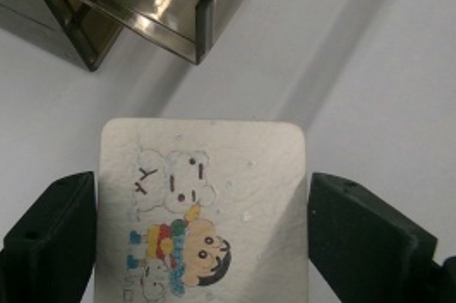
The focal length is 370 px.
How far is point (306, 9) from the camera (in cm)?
19.0
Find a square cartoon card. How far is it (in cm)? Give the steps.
Position in the image: (201, 261)
Edge pixels: (99, 222), (306, 225)
Apparent size = √((306 − 99)² + (225 − 222)²) = 207 px
Actual size ≈ 5.6 cm
Distance = focal length × actual size / apparent size = 370 × 5.6 / 207 = 10.0 cm
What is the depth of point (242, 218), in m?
0.10
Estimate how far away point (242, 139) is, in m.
0.10
